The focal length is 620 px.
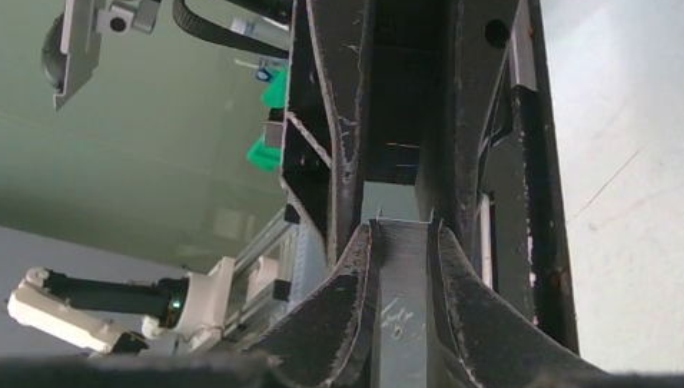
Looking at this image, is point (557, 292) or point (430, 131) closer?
point (430, 131)

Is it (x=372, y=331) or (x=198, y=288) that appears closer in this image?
(x=372, y=331)

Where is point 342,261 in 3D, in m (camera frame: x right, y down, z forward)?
(0.000, 0.012, 0.113)

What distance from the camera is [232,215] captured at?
209.3 cm

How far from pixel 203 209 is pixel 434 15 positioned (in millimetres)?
1940

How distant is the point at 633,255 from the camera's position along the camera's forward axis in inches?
14.01

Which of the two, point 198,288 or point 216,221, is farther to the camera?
point 216,221

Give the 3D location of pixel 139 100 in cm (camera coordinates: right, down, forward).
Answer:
(-57.6, -27.0, 184.0)

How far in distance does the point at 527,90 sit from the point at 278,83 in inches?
23.36

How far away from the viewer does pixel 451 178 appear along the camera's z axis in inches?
6.38

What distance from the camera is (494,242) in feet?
1.60

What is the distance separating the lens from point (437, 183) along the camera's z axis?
0.589ft

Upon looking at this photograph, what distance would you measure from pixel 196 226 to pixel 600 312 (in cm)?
185.4

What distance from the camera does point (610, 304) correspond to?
1.189ft

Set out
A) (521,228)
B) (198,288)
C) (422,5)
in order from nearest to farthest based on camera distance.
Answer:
1. (422,5)
2. (521,228)
3. (198,288)

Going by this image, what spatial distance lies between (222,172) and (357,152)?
187.8 cm

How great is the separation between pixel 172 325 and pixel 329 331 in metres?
1.11

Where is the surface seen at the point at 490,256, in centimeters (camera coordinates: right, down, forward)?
(11.9, 5.0, 48.7)

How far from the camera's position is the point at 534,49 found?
510 mm

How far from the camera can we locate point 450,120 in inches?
6.61

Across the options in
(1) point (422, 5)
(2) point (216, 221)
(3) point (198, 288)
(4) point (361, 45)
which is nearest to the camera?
(4) point (361, 45)

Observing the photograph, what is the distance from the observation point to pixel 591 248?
0.39 m

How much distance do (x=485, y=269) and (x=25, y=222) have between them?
1918mm
